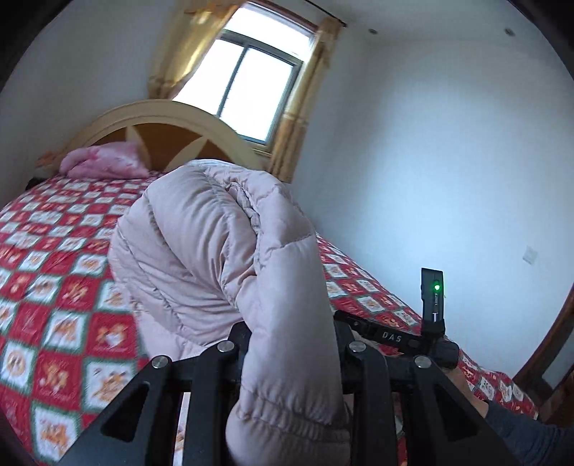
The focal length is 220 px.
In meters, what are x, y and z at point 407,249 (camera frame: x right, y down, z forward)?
(0.831, 0.014, 1.402)

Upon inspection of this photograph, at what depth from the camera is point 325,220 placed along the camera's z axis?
2147 mm

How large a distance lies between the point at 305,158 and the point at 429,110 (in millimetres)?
1203

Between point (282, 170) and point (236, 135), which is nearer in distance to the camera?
point (236, 135)

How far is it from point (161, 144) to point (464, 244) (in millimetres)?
2134

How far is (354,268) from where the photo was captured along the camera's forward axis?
919 mm

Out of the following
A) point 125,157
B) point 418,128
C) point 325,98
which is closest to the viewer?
point 125,157

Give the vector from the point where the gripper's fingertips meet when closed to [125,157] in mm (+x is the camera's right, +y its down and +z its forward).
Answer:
(-946, -558, 812)

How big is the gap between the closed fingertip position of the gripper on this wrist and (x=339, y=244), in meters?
1.903

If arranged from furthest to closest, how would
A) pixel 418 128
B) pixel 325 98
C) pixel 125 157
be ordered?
pixel 325 98, pixel 418 128, pixel 125 157

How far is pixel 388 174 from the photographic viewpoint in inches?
61.00

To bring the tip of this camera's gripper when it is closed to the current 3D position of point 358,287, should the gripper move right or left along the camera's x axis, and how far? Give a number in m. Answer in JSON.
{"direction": "right", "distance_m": 0.244}

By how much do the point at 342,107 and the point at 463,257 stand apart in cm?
176.0

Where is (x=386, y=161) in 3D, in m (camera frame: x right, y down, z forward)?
(0.775, -0.690, 1.560)

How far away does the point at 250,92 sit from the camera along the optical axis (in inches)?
59.46

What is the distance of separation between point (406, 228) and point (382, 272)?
37.7 centimetres

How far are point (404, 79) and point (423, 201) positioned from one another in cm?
111.8

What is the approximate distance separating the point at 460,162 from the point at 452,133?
8.88 inches

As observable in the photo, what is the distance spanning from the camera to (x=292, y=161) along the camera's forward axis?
178.3 cm

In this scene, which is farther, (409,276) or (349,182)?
(349,182)

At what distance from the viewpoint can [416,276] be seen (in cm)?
132.9

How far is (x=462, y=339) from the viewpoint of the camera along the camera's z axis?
983 mm

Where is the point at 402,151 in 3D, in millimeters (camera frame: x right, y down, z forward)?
(867, -740, 1423)

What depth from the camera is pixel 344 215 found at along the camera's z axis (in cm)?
193.4

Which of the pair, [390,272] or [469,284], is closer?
[469,284]

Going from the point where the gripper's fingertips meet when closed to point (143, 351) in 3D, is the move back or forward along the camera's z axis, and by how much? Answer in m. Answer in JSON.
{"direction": "forward", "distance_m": 0.125}

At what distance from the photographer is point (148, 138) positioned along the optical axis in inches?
47.32
